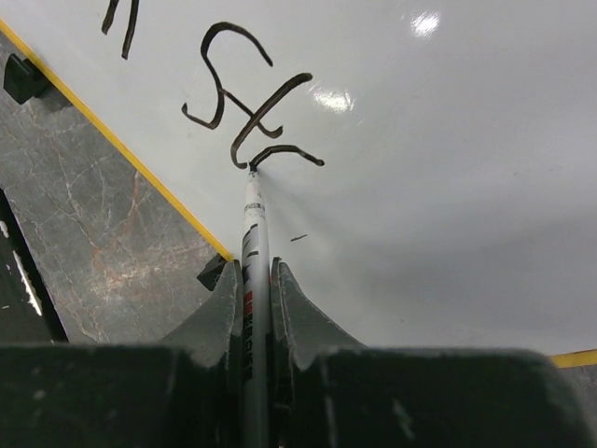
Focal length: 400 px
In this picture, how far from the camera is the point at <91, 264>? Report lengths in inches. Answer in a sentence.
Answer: The point at <91, 264> appears at a camera distance of 9.9 inches.
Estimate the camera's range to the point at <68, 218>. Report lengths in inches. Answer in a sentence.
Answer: The camera sees the point at <68, 218> at a depth of 9.7 inches.
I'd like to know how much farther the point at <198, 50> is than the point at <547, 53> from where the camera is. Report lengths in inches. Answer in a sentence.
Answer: The difference in camera distance, the point at <198, 50> minus the point at <547, 53>, is 1.9 inches.
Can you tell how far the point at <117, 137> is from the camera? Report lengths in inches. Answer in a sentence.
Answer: In camera coordinates, the point at <117, 137> has a depth of 8.5 inches.
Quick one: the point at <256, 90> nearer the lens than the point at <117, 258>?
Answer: yes
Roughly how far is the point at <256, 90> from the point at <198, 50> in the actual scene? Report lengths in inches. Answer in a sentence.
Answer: The distance from the point at <256, 90> to the point at <198, 50> is 1.2 inches.
